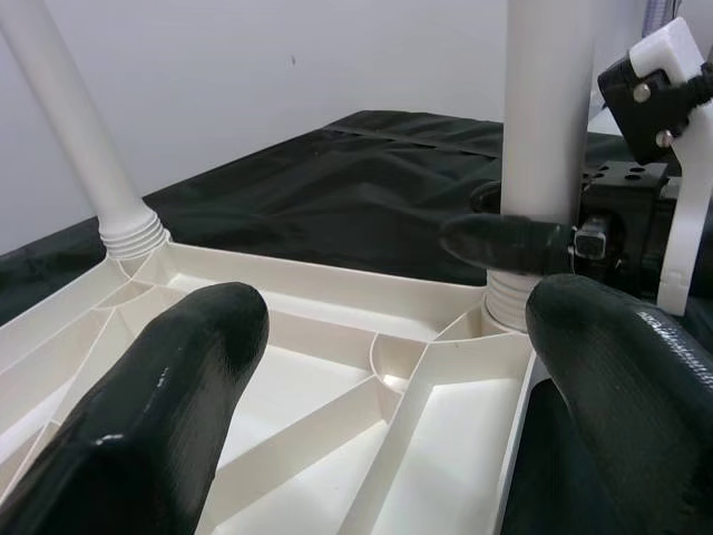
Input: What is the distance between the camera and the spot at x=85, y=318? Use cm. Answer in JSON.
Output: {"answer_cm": 31.6}
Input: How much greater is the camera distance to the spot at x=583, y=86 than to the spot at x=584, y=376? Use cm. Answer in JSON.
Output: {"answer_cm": 10.0}
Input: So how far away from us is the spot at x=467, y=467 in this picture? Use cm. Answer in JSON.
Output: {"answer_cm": 19.1}
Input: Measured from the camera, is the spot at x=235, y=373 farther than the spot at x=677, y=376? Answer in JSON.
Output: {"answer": true}
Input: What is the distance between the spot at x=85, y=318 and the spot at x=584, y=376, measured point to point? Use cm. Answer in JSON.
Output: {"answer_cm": 33.1}
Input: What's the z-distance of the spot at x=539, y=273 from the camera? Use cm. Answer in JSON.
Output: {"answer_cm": 19.4}
